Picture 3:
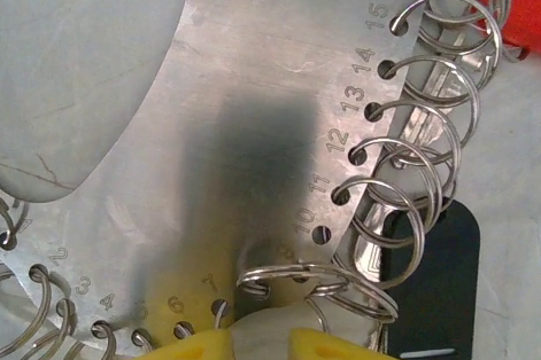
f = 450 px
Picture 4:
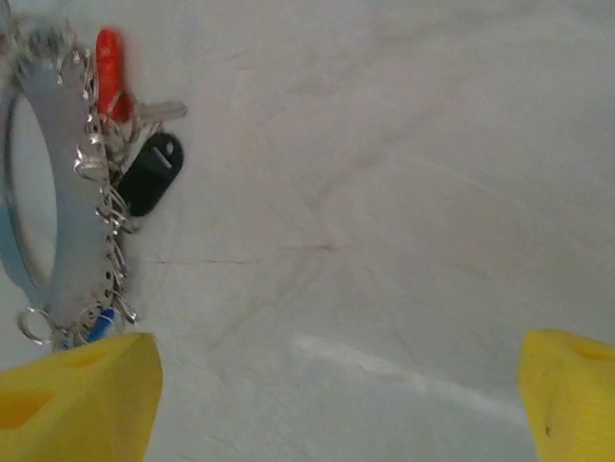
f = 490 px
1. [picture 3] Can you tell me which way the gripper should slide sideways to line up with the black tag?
Right.
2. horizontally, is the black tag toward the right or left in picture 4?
Left.
